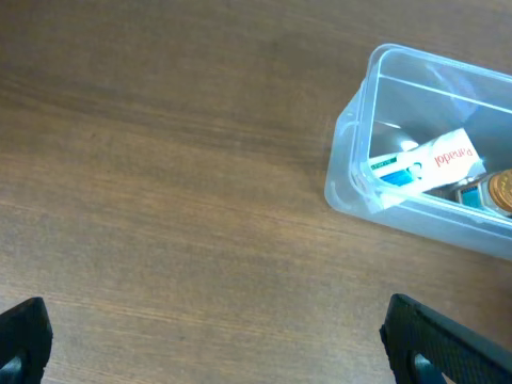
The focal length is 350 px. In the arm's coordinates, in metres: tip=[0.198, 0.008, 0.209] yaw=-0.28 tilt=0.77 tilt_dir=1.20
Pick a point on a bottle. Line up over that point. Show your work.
Bottle: at (500, 193)
Spot straight below the gripper: (194, 305)
Error right in the image ~ 0.270 m
Error up in the image ~ 0.099 m
Image right, in the arm's axes = (cos(yaw), sin(yaw)) = (cos(-0.28), sin(-0.28)) = (0.961, -0.276)
Image up, in the arm's axes = (-sin(yaw), cos(yaw)) = (0.276, 0.961)
Move = error right * image right + error up * image up = 0.270 * (0.961, -0.276) + 0.099 * (0.276, 0.961) = (0.287, 0.021) m
New position = tip + move = (0.198, 0.008) + (0.287, 0.021) = (0.485, 0.029) m
Length of the move = sqrt(0.287**2 + 0.021**2) = 0.288 m
Lined up to begin with (within 0.02 m)? 0.288 >= 0.02, so no
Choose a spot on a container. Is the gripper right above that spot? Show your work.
Container: at (427, 95)
Spot straight below the gripper: (194, 305)
Error right in the image ~ 0.208 m
Error up in the image ~ 0.189 m
Image right, in the arm's axes = (cos(yaw), sin(yaw)) = (cos(-0.28), sin(-0.28)) = (0.961, -0.276)
Image up, in the arm's axes = (-sin(yaw), cos(yaw)) = (0.276, 0.961)
Move = error right * image right + error up * image up = 0.208 * (0.961, -0.276) + 0.189 * (0.276, 0.961) = (0.252, 0.124) m
New position = tip + move = (0.198, 0.008) + (0.252, 0.124) = (0.450, 0.132) m
Length of the move = sqrt(0.252**2 + 0.124**2) = 0.281 m
Lined up (within 0.02 m)? 0.281 >= 0.02, so no
